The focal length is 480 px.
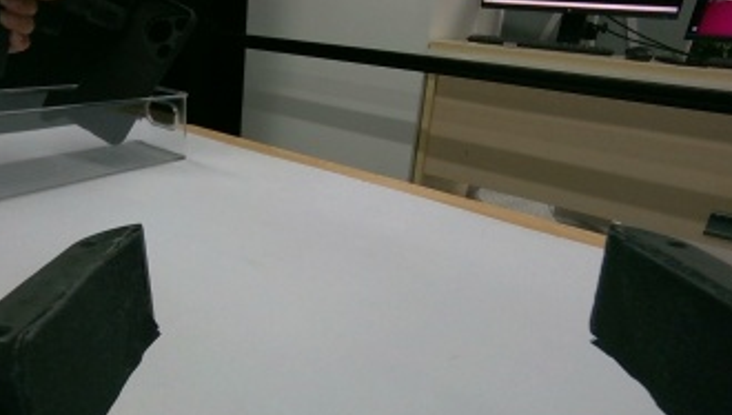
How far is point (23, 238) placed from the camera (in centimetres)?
32.3

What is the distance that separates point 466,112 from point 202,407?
4.734 ft

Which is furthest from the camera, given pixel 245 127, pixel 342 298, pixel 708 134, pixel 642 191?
pixel 245 127

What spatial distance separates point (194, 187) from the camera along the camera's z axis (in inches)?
18.00

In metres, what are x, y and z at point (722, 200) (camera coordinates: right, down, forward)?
(0.895, -0.016, 1.287)

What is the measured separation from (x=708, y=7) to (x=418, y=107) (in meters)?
0.891

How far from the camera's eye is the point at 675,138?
129.5 centimetres

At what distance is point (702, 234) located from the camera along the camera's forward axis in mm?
1330

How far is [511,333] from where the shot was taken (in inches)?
11.33

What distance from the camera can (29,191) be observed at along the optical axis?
0.398 meters

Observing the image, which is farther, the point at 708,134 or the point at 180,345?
the point at 708,134

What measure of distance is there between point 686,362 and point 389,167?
5.320 ft

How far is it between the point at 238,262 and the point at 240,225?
67mm

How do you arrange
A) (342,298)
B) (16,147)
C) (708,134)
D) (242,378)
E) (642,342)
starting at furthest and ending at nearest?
(708,134) → (16,147) → (342,298) → (242,378) → (642,342)

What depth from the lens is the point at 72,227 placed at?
0.347 metres

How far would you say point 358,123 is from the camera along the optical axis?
5.577 feet

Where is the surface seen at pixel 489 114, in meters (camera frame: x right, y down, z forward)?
(0.371, -0.284, 1.507)

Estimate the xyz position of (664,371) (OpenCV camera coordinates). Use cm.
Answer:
(4.7, 2.6, 7.9)

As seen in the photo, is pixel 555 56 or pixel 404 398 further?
pixel 555 56

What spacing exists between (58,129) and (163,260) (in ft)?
0.615

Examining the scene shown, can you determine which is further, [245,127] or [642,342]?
[245,127]

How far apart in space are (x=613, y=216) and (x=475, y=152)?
1.413 feet

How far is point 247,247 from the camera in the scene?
35.3 centimetres
